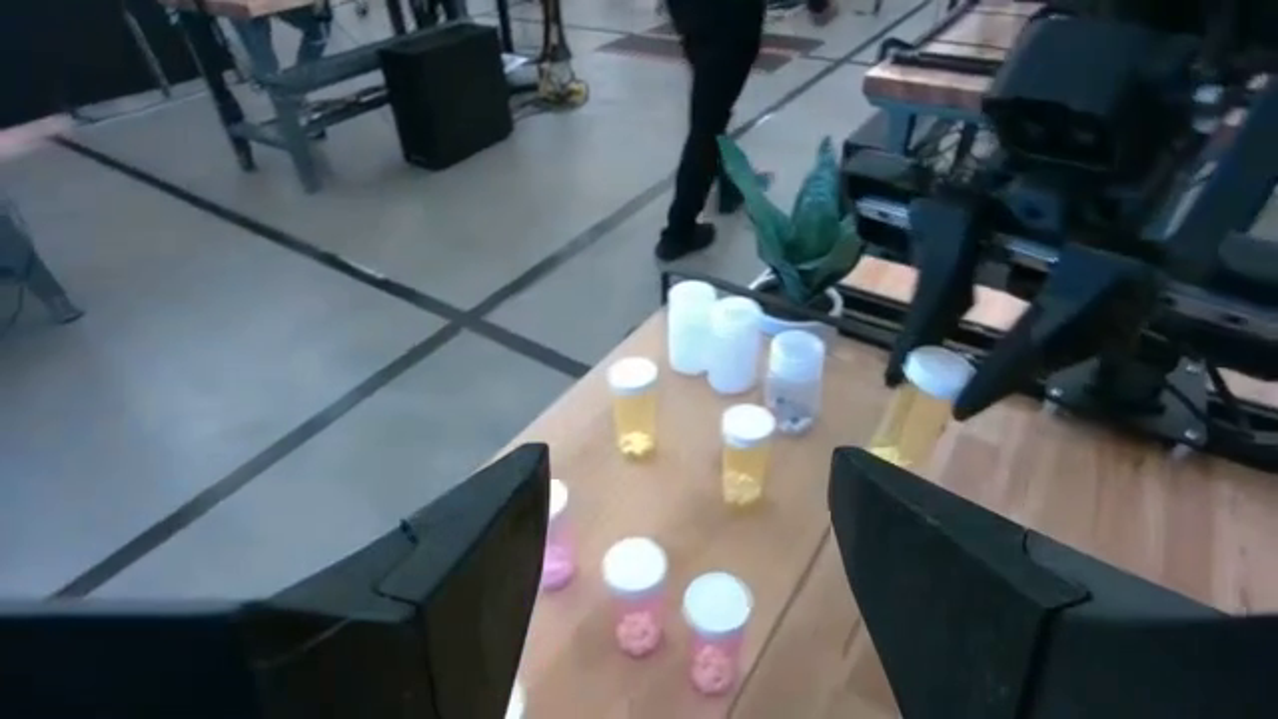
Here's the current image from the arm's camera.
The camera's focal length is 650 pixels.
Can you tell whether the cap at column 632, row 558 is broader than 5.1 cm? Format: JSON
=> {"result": false}
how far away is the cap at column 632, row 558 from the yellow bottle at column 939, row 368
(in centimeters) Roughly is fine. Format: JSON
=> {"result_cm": 15}
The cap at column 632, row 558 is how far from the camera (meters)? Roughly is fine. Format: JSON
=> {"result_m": 0.28}
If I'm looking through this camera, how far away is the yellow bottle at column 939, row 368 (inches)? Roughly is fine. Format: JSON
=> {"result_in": 10}
